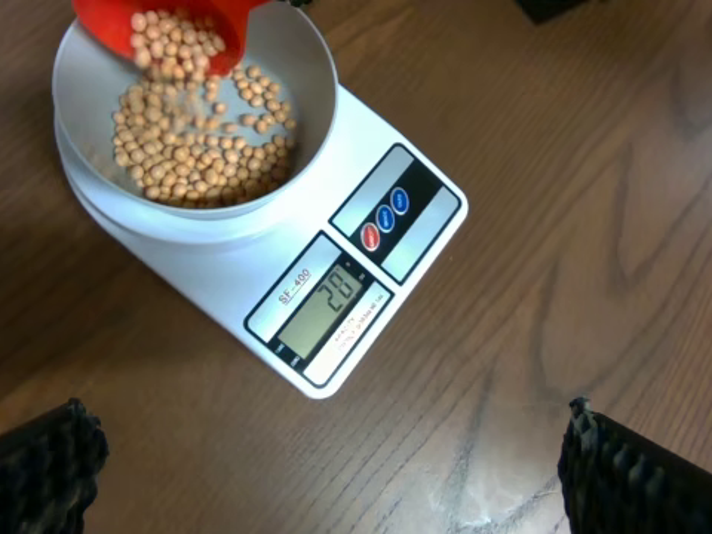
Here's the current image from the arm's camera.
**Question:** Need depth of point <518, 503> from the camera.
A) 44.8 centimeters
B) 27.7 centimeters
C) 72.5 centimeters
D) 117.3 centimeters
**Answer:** B

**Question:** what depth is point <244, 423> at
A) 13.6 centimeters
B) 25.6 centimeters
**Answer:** B

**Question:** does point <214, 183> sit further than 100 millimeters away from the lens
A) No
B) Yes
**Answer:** B

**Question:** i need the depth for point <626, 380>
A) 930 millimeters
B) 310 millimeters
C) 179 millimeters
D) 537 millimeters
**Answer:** B

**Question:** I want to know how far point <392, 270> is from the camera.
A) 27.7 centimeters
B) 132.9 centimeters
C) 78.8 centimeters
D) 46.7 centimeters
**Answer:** A

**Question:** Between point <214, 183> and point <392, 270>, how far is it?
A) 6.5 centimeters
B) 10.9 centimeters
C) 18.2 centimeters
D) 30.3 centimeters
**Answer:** B

